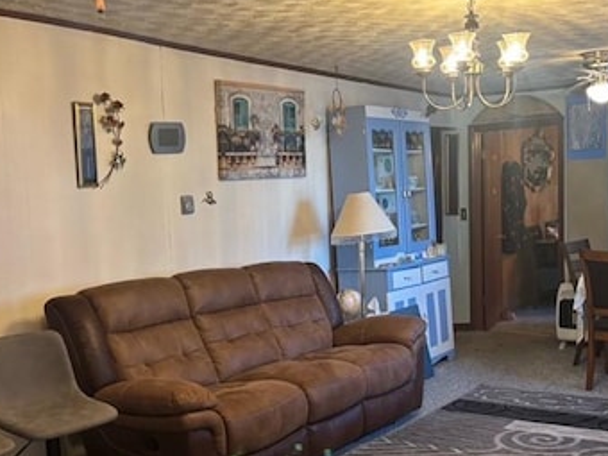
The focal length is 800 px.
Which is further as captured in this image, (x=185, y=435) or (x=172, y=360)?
(x=172, y=360)

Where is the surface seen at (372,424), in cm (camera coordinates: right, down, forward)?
(39, 110, 442)

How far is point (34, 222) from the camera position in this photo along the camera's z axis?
398 cm

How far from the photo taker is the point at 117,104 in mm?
4343

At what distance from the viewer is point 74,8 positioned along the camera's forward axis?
379cm

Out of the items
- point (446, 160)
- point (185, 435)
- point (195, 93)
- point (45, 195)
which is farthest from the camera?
point (446, 160)

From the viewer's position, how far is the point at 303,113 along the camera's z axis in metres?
5.67

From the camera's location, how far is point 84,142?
420cm

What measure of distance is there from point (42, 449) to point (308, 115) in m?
2.87

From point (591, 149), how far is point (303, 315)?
135 inches

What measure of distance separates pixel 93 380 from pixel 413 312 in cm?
272

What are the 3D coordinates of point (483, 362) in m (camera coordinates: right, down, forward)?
(1.41, 1.05, 6.13)

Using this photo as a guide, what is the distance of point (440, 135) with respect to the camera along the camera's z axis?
7253 millimetres

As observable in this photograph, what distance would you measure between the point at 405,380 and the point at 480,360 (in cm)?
176

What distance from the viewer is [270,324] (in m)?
4.73

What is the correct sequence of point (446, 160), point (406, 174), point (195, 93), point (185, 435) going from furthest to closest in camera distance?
1. point (446, 160)
2. point (406, 174)
3. point (195, 93)
4. point (185, 435)

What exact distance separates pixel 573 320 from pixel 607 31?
2.83 meters

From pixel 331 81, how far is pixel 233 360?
2.48 metres

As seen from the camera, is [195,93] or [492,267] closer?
[195,93]

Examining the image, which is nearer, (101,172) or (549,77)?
(101,172)

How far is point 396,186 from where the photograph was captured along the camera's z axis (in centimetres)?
604

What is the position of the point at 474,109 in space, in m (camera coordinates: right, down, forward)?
(1.60, -1.10, 7.38)

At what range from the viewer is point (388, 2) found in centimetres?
360
